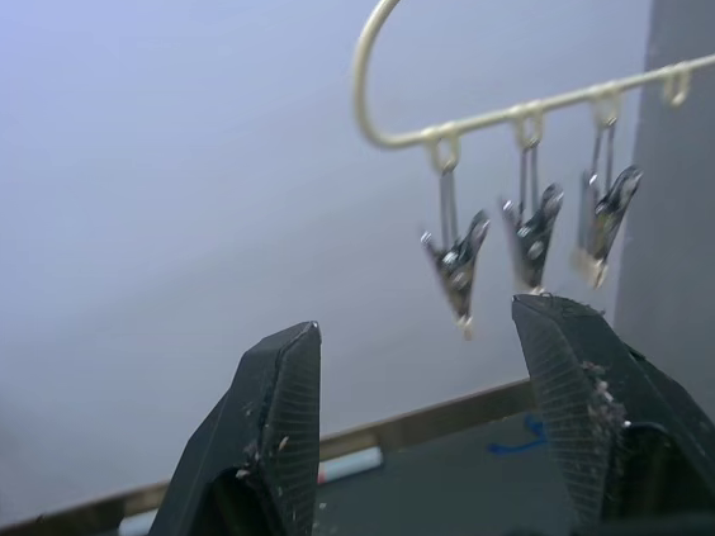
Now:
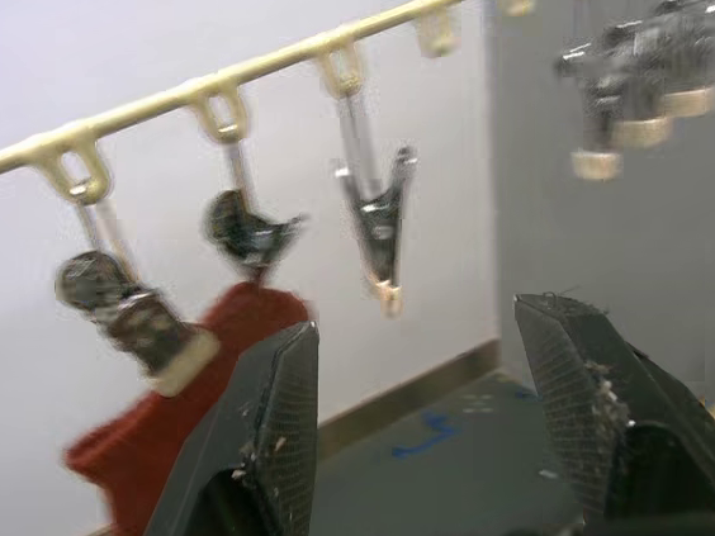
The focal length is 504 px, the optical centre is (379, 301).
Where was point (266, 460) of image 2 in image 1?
on the gripper
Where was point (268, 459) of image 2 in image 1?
on the gripper
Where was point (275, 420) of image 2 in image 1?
on the gripper
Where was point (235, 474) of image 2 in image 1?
on the gripper
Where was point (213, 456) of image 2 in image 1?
on the gripper
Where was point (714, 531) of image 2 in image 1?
on the gripper
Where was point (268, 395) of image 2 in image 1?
on the gripper
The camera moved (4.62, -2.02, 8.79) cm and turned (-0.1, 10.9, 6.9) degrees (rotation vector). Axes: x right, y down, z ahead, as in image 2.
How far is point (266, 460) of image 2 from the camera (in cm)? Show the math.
Match in image 1: it moves with the camera, so can't triangulate
Estimated depth ≈ 6.7 cm
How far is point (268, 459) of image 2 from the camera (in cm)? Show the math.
Match in image 1: it moves with the camera, so can't triangulate
Estimated depth ≈ 6.8 cm
